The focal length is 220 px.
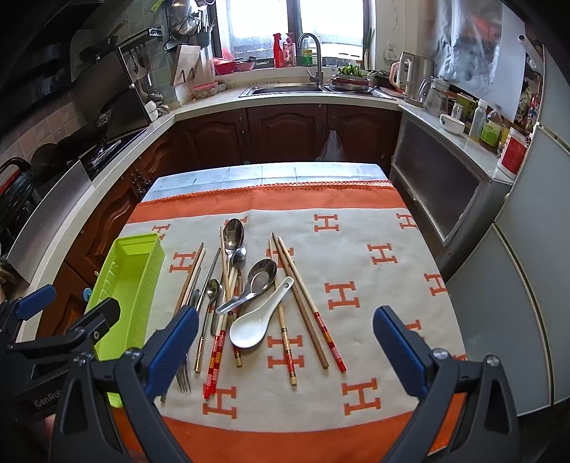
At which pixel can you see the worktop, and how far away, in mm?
(356,228), 391 mm

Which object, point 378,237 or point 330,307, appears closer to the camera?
point 330,307

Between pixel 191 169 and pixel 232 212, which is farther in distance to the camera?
pixel 191 169

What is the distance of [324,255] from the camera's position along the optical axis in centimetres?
35.4

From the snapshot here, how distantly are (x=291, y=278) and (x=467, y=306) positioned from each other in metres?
0.658

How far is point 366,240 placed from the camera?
372 mm

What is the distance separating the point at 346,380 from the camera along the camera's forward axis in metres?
0.225

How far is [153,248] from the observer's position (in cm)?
32.2

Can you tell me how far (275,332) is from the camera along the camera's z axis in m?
0.274

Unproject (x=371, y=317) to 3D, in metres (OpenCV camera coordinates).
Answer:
(0.121, 0.101, 0.279)

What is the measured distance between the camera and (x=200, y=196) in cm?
47.9

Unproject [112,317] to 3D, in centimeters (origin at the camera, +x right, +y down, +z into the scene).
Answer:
(-12.4, 5.2, 11.2)

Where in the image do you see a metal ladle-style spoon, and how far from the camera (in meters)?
[258,280], 0.329 meters

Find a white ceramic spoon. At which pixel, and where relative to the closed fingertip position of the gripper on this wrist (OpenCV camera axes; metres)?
(255,326), offset (-0.042, 0.071, 0.144)

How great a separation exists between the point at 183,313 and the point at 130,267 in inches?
14.06

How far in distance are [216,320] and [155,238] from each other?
0.194 m

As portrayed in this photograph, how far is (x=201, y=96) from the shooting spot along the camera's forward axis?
39.06 inches

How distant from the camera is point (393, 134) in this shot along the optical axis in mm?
902

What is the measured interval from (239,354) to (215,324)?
0.193ft

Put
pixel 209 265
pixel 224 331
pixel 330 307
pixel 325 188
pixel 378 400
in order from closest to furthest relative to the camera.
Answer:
pixel 378 400 → pixel 224 331 → pixel 330 307 → pixel 209 265 → pixel 325 188
